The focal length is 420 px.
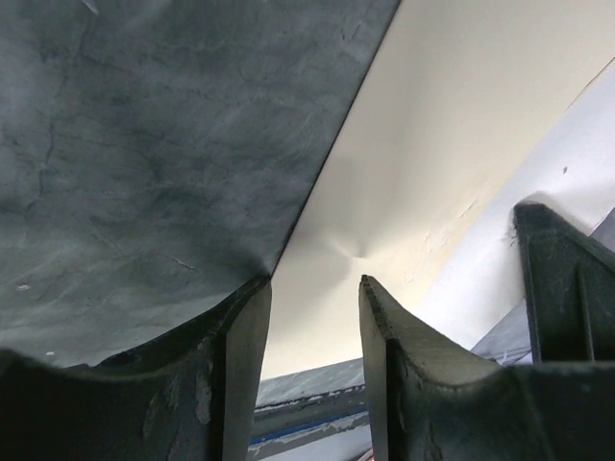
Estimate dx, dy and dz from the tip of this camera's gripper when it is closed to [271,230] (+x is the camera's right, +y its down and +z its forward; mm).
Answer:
(-13, -18, -18)

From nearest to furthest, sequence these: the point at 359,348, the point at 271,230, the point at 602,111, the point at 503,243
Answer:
the point at 271,230 → the point at 602,111 → the point at 503,243 → the point at 359,348

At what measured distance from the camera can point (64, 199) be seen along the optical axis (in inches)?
3.61

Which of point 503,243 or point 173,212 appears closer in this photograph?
point 173,212

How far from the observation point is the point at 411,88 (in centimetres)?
10.8

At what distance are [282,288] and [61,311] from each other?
0.071 metres

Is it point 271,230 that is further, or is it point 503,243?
point 503,243

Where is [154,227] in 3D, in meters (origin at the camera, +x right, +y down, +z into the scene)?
(-0.039, -0.001, 0.109)

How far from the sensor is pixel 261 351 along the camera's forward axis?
128 millimetres

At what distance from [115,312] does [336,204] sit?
0.076 metres

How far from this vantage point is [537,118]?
0.143 meters

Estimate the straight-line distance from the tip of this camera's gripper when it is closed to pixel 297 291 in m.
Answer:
0.016

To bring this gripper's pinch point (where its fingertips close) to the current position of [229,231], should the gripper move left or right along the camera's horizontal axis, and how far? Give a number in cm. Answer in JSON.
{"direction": "left", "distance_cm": 2.4}

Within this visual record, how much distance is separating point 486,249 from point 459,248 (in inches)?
0.83

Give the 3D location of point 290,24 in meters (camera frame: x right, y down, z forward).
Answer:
(-0.003, -0.041, 0.083)

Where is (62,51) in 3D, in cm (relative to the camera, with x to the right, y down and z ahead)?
(-4.0, -3.0, 7.0)

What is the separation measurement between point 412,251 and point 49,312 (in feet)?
0.434

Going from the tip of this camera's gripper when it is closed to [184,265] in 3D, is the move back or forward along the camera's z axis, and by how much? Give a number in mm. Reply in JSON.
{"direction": "back", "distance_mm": 23}

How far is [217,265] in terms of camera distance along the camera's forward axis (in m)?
0.133

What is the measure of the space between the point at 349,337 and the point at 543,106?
0.470 feet

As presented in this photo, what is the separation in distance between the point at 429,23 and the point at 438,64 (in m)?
0.013

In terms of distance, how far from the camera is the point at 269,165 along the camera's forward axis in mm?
110

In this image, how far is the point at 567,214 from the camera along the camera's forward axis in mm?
201

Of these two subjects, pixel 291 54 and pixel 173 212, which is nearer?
pixel 291 54

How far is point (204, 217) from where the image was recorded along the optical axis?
0.114 meters

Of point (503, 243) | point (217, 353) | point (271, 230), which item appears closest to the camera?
point (217, 353)

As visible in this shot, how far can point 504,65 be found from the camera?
116mm
